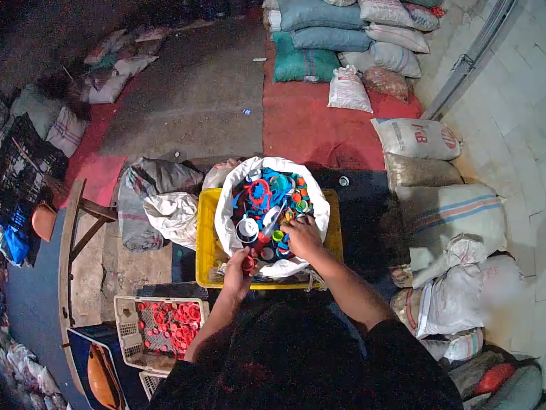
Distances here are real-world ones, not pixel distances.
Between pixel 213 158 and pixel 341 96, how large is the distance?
48.35 inches

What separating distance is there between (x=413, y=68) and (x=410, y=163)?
134.5 cm

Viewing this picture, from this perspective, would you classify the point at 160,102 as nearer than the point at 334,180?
No

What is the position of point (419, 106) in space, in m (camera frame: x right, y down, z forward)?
(1.486, -1.025, 1.671)

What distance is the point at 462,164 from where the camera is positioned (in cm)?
126.1

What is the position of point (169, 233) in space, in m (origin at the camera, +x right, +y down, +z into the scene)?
(-0.657, 0.179, 1.240)

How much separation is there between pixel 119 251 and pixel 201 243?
3.784 feet

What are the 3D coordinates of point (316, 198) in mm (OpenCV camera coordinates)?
(136, -21, 666)

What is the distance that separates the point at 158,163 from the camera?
1.288m

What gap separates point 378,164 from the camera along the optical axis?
1.542 meters

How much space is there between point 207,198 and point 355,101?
1.579 metres

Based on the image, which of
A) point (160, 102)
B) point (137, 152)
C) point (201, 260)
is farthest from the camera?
point (160, 102)

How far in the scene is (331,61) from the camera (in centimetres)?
181.3

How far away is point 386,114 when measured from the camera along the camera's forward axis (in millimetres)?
1767

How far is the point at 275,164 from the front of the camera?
696mm

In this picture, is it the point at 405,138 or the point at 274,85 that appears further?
the point at 274,85

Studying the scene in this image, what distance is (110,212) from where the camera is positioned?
1.336m

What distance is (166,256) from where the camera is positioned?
1381 mm

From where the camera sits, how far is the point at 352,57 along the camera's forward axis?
183.5cm

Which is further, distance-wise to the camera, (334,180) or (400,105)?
(400,105)

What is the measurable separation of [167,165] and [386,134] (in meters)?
1.667

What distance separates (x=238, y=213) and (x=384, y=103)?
1977 millimetres

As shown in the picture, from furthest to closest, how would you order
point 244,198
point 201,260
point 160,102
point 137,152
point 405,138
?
point 160,102 > point 137,152 > point 405,138 > point 201,260 > point 244,198
